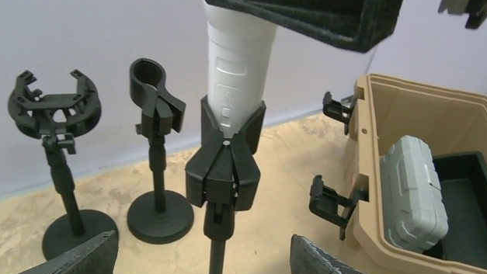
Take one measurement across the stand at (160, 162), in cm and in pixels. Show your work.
True span ≈ 25.6 cm
Edges: (159, 244), (163, 69)
Apparent span = √((163 − 159)² + (244 − 69)²) = 175 px
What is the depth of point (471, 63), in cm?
69.4
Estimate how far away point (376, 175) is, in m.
0.402
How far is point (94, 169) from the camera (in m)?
0.631
